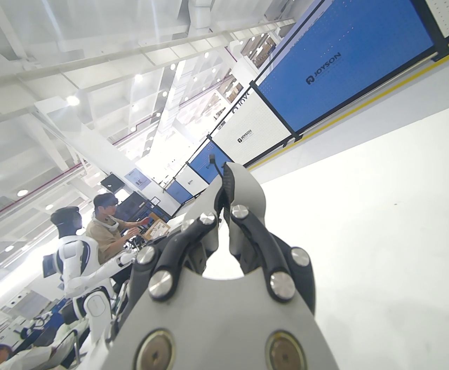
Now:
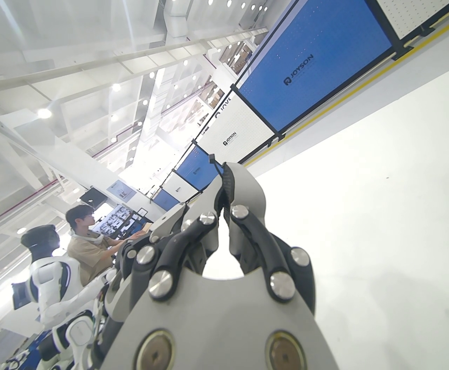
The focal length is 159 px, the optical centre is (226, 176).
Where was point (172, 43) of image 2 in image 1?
[194, 35]
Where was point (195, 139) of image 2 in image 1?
[210, 134]
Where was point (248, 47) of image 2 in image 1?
[272, 39]
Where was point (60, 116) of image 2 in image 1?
[86, 104]
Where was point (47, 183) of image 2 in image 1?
[72, 166]
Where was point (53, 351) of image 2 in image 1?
[73, 318]
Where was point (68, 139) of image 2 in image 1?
[93, 127]
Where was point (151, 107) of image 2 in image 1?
[170, 98]
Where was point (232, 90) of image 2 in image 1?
[251, 87]
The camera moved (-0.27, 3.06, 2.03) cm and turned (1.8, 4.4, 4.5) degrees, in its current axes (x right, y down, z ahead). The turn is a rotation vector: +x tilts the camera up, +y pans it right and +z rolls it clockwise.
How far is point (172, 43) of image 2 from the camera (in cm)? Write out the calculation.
Match in image 1: (194, 35)
Lens distortion: small
Without the rotation = (194, 35) rotated by (-1.8, -4.4, -4.5) degrees = (171, 44)
Disparity in x = 171 - 172 = -1 px, too small to triangulate
Depth by eye ≈ 733.9 cm
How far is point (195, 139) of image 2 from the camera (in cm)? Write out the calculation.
Match in image 1: (210, 134)
Lens distortion: small
Without the rotation = (210, 134) rotated by (-1.8, -4.4, -4.5) degrees = (195, 141)
Disparity in y = 141 - 139 = 2 px, too small to triangulate
Depth by eye ≈ 305.5 cm
